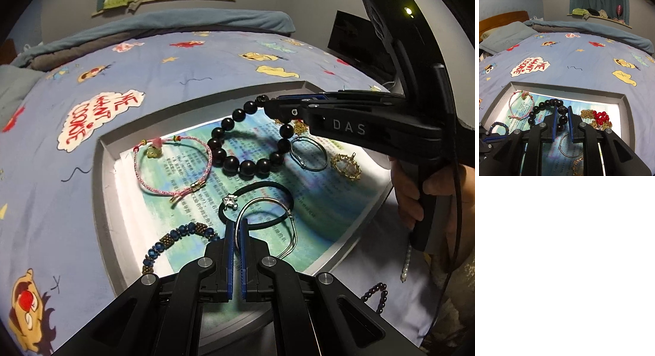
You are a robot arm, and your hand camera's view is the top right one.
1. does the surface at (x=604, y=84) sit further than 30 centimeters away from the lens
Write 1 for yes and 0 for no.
0
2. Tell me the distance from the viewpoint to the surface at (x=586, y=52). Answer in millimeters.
It's roughly 392 millimeters from the lens.
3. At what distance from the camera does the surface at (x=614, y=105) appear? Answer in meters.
Depth: 0.163 meters.
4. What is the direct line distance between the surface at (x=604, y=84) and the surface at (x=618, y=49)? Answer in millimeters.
I get 445 millimeters.
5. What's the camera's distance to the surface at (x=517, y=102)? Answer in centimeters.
The camera is 18.4 centimeters from the surface at (x=517, y=102).
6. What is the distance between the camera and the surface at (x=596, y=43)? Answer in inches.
It's roughly 20.7 inches from the lens.
